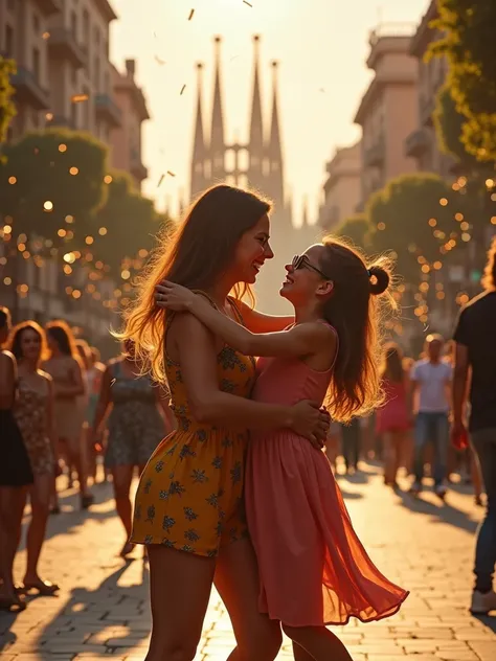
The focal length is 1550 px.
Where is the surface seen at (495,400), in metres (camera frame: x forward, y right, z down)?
(8.98, 1.44, 0.40)

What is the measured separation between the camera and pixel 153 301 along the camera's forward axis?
497 cm

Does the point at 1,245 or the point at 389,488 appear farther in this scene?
the point at 1,245

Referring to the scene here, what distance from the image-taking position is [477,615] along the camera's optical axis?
8695mm

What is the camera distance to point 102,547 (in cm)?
1270

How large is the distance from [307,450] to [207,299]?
566mm

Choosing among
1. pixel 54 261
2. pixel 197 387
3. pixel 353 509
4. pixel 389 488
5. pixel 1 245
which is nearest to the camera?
pixel 197 387

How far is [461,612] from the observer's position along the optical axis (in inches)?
346

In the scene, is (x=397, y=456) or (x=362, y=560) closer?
(x=362, y=560)

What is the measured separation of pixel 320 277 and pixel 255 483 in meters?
0.70

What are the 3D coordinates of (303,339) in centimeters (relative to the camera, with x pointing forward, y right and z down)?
(482, 17, 3)

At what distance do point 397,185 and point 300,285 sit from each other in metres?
63.0

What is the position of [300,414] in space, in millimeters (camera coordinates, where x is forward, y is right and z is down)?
(4797, 164, 261)

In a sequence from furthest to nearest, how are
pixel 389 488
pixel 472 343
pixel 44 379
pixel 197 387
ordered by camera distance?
pixel 389 488, pixel 44 379, pixel 472 343, pixel 197 387

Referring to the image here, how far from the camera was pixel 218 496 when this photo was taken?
15.6 feet

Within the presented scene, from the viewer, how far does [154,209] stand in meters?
73.6

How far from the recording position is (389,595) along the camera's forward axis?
15.8 ft

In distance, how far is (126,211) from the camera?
71.8 meters

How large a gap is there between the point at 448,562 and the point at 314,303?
271 inches

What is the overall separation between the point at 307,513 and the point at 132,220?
221ft

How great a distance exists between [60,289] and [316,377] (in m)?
64.6

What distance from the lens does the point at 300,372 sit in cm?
489

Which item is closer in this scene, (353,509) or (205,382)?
(205,382)
